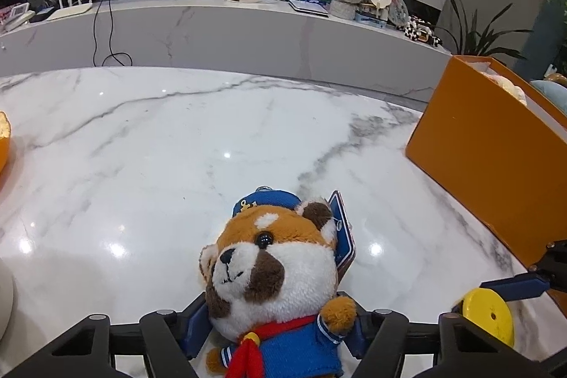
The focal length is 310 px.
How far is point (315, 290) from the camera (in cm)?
11.6
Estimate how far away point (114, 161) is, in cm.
22.4
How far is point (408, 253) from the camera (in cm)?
21.5
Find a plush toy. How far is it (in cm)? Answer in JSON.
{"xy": [269, 272], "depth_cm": 11.6}
